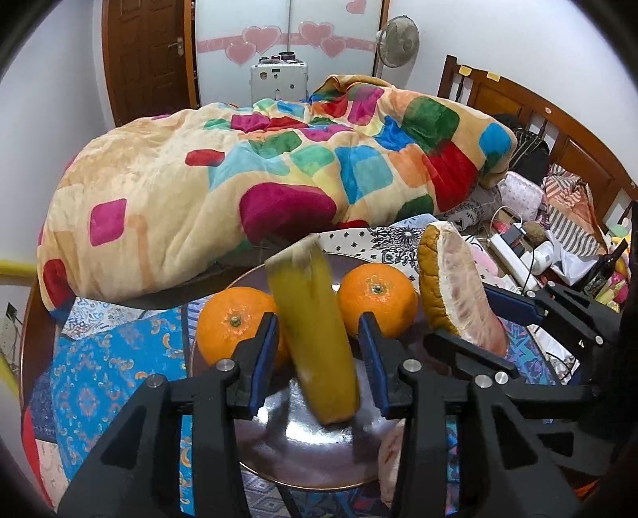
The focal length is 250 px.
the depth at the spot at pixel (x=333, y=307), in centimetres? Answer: Estimated at 11.9 centimetres.
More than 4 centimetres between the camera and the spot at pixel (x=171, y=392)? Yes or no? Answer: yes
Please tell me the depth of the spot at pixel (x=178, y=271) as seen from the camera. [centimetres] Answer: That's 32.3 centimetres.
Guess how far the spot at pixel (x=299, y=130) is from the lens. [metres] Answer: The camera is 0.553 metres from the spot at pixel (x=299, y=130).
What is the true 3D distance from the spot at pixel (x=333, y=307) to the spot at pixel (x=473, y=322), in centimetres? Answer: I'd say 7.8 centimetres.
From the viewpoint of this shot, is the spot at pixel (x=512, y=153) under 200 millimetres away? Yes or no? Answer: no
